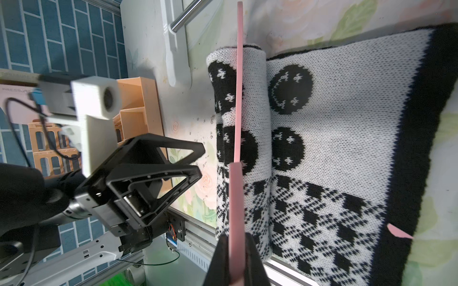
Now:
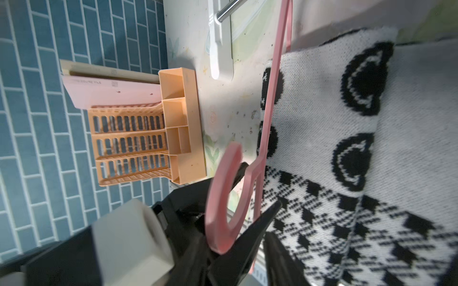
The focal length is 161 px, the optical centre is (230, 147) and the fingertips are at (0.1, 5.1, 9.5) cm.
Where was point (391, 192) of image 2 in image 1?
[331, 177]
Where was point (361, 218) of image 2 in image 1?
[311, 206]
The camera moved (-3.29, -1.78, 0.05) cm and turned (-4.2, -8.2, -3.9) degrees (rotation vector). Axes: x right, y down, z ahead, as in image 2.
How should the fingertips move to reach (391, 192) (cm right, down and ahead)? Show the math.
In image 1: (331, 177)
Lens distortion: small
Corrected for the turn = (331, 177) rotated by (4.2, 8.2, 3.9) degrees = (363, 176)
Shift in x = 363 - 391 = -28 px
Pixels from centre = 363 - 230 = 133 px
Depth = (focal length · move right - pixels from centre · move ahead) / shift = (161 · (-3.29) - 133 · 0.05) / (-28) = (-529.69 - 6.65) / (-28) = -536.34 / (-28) = 19.2 cm
Right of the camera ≈ 19.2 cm
Down from the camera ≈ 4.9 cm
Offset = (right, down, depth) - fingertips = (19.2, 4.9, 19.2) - (0.1, 5.1, 9.5) = (19.1, -0.2, 9.7) cm
Would closing now pinch that exact spot? no
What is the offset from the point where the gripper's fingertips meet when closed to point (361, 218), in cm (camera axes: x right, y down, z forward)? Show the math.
In image 1: (311, 206)
Lens distortion: small
Corrected for the turn = (311, 206) rotated by (4.2, 8.2, 3.9) degrees = (335, 204)
Shift in x = 335 - 361 = -26 px
Pixels from centre = 335 - 230 = 105 px
Depth = (focal length · move right - pixels from centre · move ahead) / shift = (161 · (-3.29) - 105 · 0.05) / (-26) = (-529.69 - 5.25) / (-26) = -534.94 / (-26) = 20.6 cm
Right of the camera ≈ 16.8 cm
Down from the camera ≈ 8.4 cm
Offset = (right, down, depth) - fingertips = (16.8, 8.4, 20.6) - (0.1, 5.1, 9.5) = (16.7, 3.3, 11.1) cm
Would closing now pinch that exact spot? no
